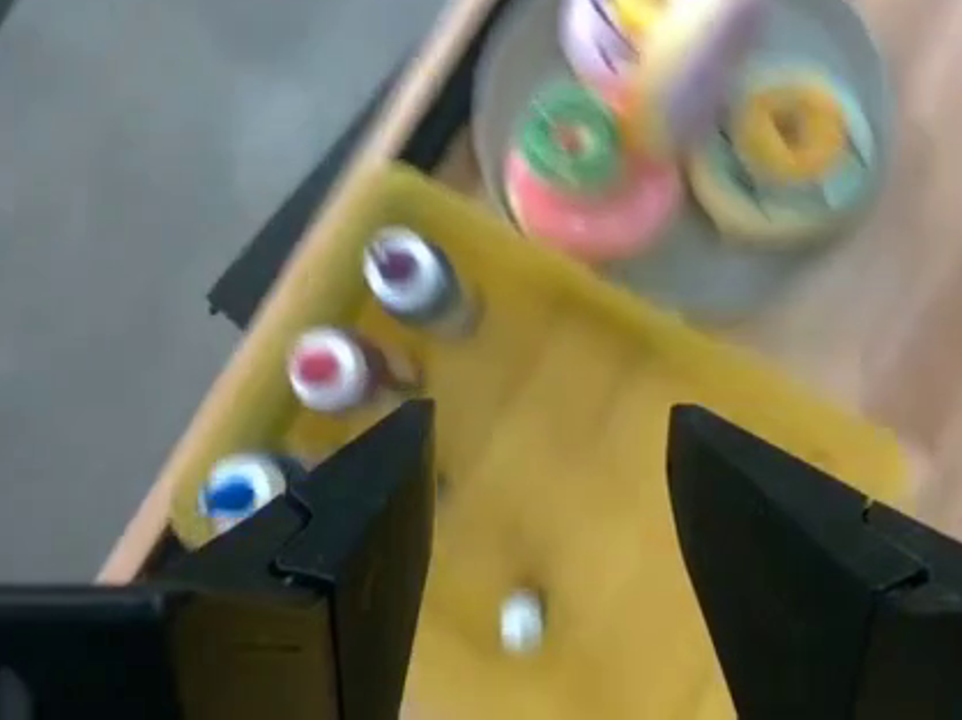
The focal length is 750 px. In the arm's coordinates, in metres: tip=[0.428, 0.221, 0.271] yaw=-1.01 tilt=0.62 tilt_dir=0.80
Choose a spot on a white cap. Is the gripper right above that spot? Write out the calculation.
White cap: at (337, 394)
Spot straight below the gripper: (611, 487)
Gap right in the image ≈ -0.099 m
Gap up in the image ≈ 0.032 m
Image right, in the arm's axes = (cos(yaw), sin(yaw)) = (cos(-1.01), sin(-1.01)) = (0.532, -0.847)
Image up, in the arm's axes = (-sin(yaw), cos(yaw)) = (0.847, 0.532)
Move = gap right × image right + gap up × image up = -0.099 × (0.532, -0.847) + 0.032 × (0.847, 0.532) = (-0.026, 0.101) m
Target = tip + move = (0.428, 0.221) + (-0.026, 0.101) = (0.402, 0.322) m
Distance to move = √((-0.026)² + 0.101²) = 0.104 m
Lined up (within 0.02 m)? 0.104 ≥ 0.02, so no
